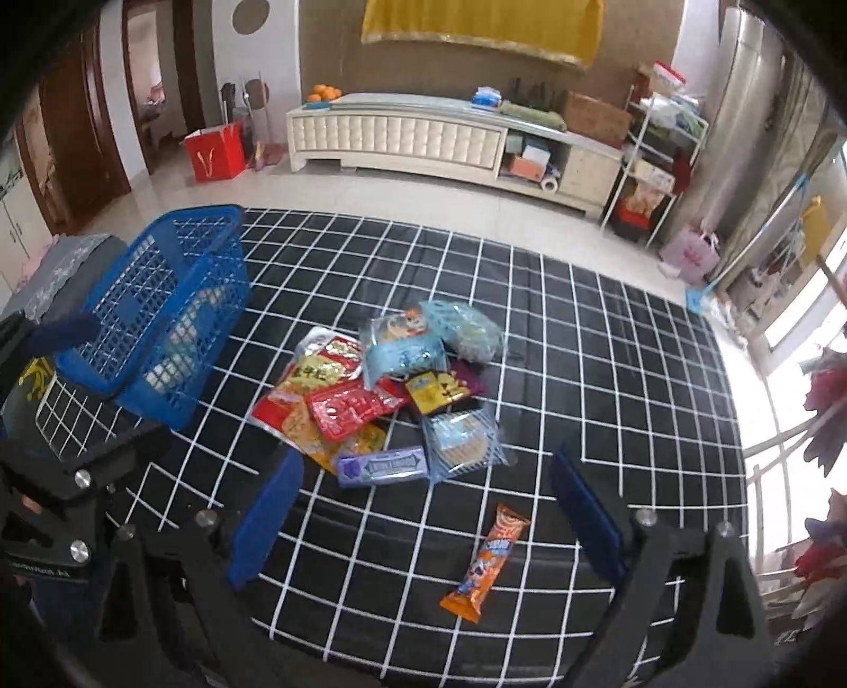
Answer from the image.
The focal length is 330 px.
Which object is larger in real-world size, the red bag located at (216, 151) or the pale blue packet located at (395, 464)?
A) the pale blue packet B) the red bag
B
Is the blue basket located at (169, 304) to the left or right of the pale blue packet in the image?
A) right B) left
B
For moving the red bag located at (216, 151) to the blue basket located at (169, 304), state the direction in the image: up or down.
A) up B) down
B
Tell me which way the red bag located at (216, 151) should move sideways to be centred in the frame.
A) left B) right
B
